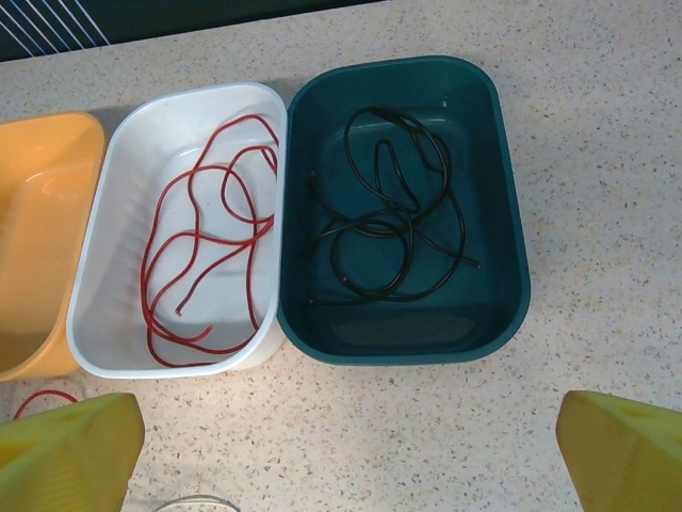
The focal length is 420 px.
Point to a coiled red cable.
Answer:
(214, 242)

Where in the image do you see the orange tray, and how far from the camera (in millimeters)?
[42,192], 435 millimeters

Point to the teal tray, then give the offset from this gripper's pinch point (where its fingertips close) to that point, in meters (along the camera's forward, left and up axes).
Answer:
[502,214], offset (0.199, -0.111, 0.066)

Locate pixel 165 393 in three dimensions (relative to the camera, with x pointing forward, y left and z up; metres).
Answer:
(0.335, 0.143, -0.107)

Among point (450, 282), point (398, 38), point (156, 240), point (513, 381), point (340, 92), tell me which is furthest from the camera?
point (398, 38)

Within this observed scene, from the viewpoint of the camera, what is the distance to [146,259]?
0.38 meters

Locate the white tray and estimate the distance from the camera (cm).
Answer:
[160, 118], 38.1 cm

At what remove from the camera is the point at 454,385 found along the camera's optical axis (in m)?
0.30

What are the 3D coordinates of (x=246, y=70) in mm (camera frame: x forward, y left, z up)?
(458, 106, 209)

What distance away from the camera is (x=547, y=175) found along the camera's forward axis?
0.35 meters

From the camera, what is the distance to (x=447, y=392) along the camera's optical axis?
0.30 m

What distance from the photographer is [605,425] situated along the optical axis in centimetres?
7.8

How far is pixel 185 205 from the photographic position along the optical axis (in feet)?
1.30

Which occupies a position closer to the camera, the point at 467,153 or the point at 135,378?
the point at 135,378

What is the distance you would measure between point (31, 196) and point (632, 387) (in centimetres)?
56.7

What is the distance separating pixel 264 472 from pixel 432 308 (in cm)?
17.2

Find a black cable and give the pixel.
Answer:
[373,227]

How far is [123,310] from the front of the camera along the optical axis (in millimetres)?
346

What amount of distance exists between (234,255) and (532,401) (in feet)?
0.85

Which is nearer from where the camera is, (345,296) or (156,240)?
(345,296)

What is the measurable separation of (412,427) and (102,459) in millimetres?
248

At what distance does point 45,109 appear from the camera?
0.49m
